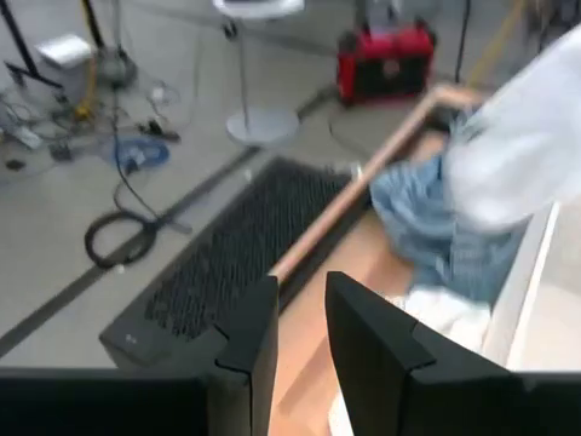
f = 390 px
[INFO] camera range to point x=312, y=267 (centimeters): 48.7
